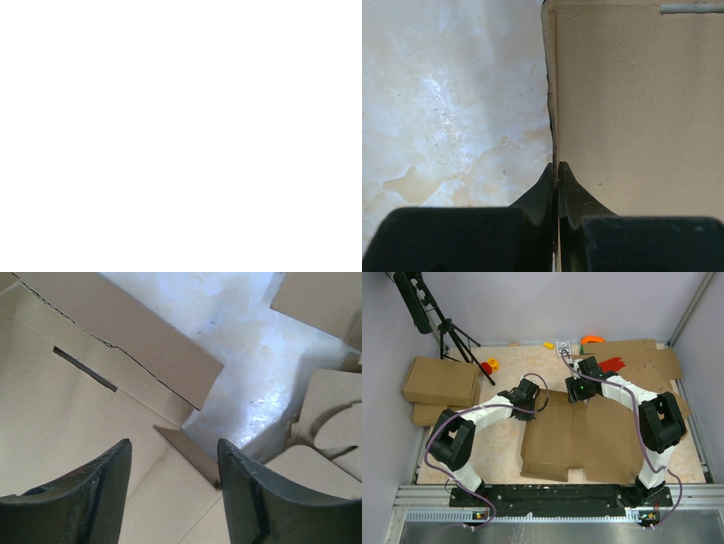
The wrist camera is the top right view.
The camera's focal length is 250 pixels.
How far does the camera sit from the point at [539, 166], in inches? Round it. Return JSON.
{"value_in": 7}
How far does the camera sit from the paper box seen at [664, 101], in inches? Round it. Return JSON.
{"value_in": 6}
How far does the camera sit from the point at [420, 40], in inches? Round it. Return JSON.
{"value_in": 6}
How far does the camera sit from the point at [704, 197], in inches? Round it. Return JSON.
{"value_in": 8}
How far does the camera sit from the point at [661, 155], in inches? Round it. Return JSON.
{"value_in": 7}
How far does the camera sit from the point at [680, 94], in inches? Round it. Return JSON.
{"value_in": 6}
